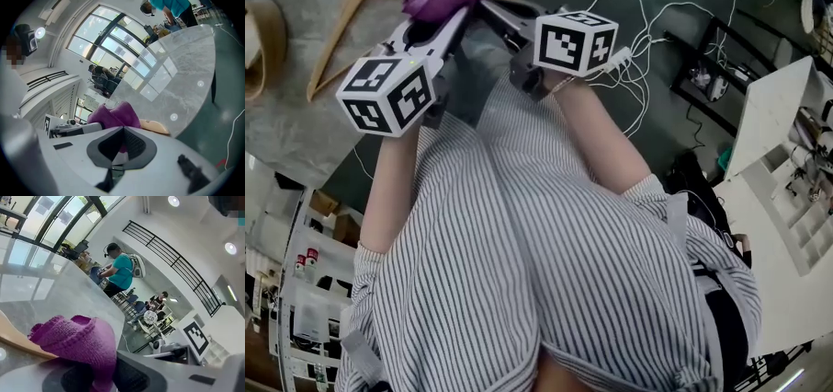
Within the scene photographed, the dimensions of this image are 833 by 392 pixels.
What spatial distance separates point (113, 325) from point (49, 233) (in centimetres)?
381.2

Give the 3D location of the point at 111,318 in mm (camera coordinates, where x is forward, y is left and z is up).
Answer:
(419, 51, -114)

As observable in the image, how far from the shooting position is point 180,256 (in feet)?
13.814

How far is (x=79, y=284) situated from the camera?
1.437ft

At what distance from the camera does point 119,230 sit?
4.688 m

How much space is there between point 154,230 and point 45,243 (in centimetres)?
500.6

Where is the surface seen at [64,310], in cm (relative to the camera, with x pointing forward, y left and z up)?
(21.3, 15.6, -4.2)

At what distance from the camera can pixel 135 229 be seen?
182.85 inches

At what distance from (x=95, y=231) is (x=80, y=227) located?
66.8 centimetres

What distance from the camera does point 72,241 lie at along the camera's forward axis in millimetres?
3325

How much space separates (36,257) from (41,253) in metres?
0.096

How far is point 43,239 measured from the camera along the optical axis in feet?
7.332

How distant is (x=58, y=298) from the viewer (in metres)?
0.229

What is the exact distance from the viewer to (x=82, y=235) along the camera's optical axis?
3516 mm

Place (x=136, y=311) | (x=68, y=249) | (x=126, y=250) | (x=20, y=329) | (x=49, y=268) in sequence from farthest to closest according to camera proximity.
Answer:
1. (x=126, y=250)
2. (x=136, y=311)
3. (x=68, y=249)
4. (x=49, y=268)
5. (x=20, y=329)

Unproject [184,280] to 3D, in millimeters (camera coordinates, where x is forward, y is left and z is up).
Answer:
(4149, -2949, 674)

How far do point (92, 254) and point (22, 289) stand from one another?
4927mm

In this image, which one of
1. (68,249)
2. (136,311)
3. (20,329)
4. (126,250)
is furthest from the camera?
(126,250)

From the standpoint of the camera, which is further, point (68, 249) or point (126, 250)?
point (126, 250)

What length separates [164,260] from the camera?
4.312 metres

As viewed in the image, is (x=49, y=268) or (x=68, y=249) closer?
(x=49, y=268)

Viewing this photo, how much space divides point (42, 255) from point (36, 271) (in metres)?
0.193

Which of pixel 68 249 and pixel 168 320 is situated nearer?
pixel 68 249
